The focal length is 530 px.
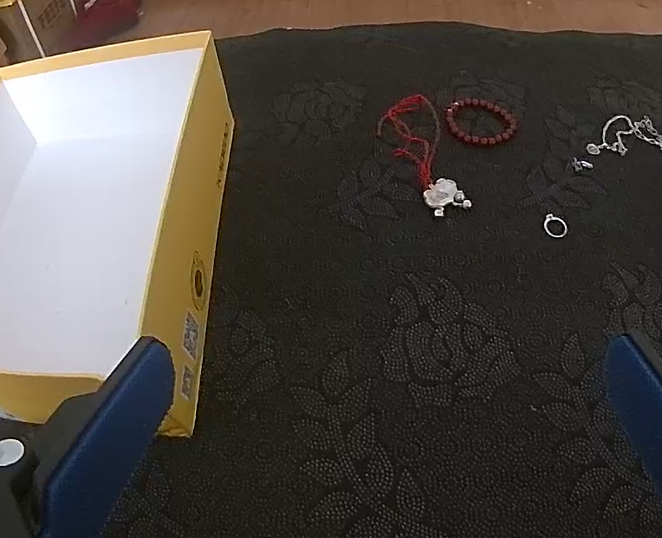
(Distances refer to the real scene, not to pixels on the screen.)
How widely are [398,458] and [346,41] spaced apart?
0.455 m

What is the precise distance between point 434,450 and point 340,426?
0.062 metres

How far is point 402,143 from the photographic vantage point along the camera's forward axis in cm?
47.3

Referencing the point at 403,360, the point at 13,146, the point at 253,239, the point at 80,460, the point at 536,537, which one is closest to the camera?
the point at 80,460

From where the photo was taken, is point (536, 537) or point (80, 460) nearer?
point (80, 460)

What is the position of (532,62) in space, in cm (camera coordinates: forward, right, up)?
(52.6, 22.2, 22.5)

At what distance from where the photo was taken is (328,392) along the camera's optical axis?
0.355 metres

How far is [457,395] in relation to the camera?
0.345 metres

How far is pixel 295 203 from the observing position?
447mm

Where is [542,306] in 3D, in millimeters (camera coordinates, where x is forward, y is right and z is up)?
(373, 155, -31)

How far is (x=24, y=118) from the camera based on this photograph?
1.584ft

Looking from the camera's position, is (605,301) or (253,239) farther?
(253,239)

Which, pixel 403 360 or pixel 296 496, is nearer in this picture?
pixel 296 496

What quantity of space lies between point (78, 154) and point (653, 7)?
5.659ft

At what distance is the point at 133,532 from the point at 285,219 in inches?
10.70

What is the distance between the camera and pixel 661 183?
42.1cm

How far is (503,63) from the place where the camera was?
52.7cm

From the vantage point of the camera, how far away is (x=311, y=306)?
15.44 inches

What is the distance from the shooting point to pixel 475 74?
0.521 m

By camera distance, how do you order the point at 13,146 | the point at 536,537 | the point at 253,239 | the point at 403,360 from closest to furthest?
the point at 536,537 → the point at 403,360 → the point at 253,239 → the point at 13,146

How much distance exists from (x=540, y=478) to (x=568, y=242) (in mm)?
194

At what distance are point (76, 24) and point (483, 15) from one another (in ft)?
4.092

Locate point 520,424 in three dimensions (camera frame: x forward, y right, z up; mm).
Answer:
(326, 121, -106)
